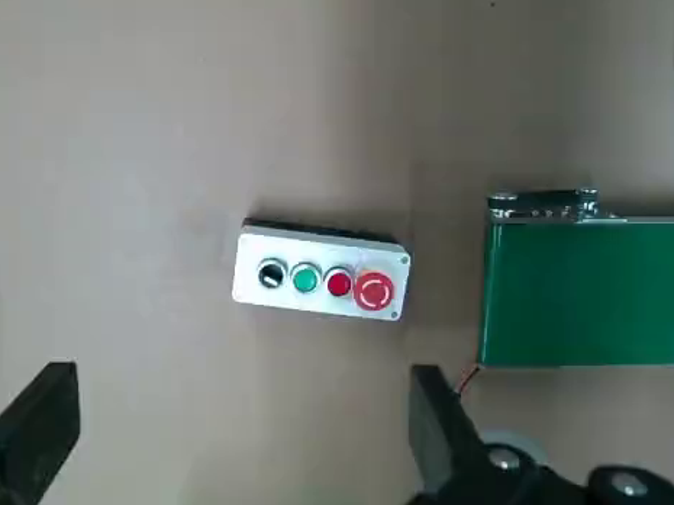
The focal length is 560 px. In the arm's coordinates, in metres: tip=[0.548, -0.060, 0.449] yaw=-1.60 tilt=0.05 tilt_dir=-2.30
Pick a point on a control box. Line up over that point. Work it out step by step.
Control box: pixel (302, 269)
Spot straight below the gripper: (262, 172)
Error right in the image ~ 0.037 m
Error up in the image ~ -0.085 m
Image right, in the arm's axes = (cos(yaw), sin(yaw)) = (cos(-1.60), sin(-1.60)) = (-0.029, -1.000)
Image up, in the arm's axes = (-sin(yaw), cos(yaw)) = (1.000, -0.029)
Move = error right * image right + error up * image up = 0.037 * (-0.029, -1.000) + (-0.085) * (1.000, -0.029) = (-0.086, -0.035) m
Target = tip + move = (0.548, -0.060) + (-0.086, -0.035) = (0.462, -0.095) m
Length of the move = sqrt((-0.086)**2 + (-0.035)**2) = 0.093 m
Already lined up (within 0.02 m)? 0.093 >= 0.02, so no
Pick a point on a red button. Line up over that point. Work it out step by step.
Red button: pixel (373, 292)
Spot straight below the gripper: (262, 172)
Error right in the image ~ 0.104 m
Error up in the image ~ -0.105 m
Image right, in the arm's axes = (cos(yaw), sin(yaw)) = (cos(-1.60), sin(-1.60)) = (-0.029, -1.000)
Image up, in the arm's axes = (-sin(yaw), cos(yaw)) = (1.000, -0.029)
Move = error right * image right + error up * image up = 0.104 * (-0.029, -1.000) + (-0.105) * (1.000, -0.029) = (-0.108, -0.101) m
Target = tip + move = (0.548, -0.060) + (-0.108, -0.101) = (0.440, -0.161) m
Length of the move = sqrt((-0.108)**2 + (-0.101)**2) = 0.148 m
Already lined up (within 0.02 m)? 0.148 >= 0.02, so no
